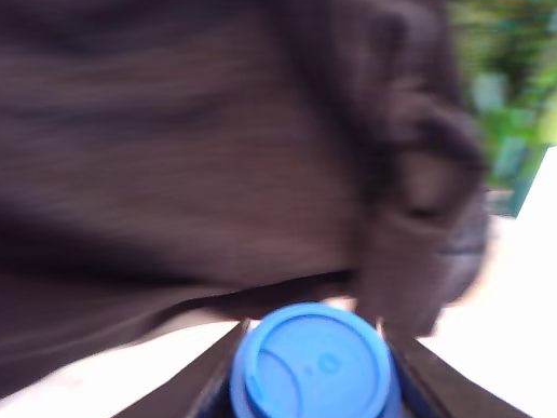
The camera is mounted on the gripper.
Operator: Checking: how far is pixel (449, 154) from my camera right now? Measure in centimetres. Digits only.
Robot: 35.9
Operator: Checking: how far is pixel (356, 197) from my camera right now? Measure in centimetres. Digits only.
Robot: 38.6
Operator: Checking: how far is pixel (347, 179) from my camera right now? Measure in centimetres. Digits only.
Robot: 38.2
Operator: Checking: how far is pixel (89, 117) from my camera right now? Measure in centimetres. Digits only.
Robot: 28.9
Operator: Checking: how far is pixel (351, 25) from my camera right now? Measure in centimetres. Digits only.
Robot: 33.3
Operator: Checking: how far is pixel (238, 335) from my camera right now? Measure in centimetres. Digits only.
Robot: 11.8
